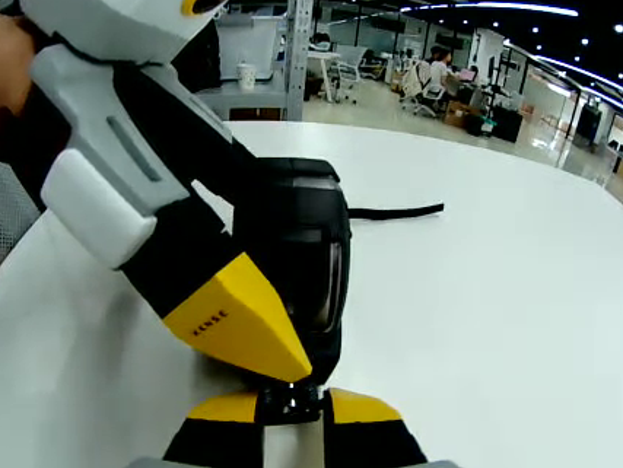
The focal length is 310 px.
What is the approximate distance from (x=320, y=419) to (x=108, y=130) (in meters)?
0.132

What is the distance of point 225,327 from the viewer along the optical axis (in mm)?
80

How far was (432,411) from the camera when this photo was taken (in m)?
0.122

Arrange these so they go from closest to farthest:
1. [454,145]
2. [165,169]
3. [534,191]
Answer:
[165,169], [534,191], [454,145]

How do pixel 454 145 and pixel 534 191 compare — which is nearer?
pixel 534 191

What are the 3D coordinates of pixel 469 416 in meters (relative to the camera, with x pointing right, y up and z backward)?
(0.079, -0.089, -0.119)

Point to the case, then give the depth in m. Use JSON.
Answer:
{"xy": [301, 251], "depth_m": 0.098}

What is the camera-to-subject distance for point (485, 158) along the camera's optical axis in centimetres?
47.1

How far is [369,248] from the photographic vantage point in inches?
8.67

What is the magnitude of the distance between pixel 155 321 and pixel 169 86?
123 millimetres

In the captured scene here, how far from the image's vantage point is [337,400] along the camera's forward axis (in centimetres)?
9.2

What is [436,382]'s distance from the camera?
0.443ft

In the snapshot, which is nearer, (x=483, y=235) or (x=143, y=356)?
(x=143, y=356)

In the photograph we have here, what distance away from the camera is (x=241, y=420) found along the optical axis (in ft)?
0.255

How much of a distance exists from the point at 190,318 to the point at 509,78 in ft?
20.906

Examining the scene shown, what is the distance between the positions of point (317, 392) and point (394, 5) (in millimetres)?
6878

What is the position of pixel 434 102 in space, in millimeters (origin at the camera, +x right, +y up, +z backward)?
(1907, 2044, -4220)

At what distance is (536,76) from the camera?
408.8 centimetres
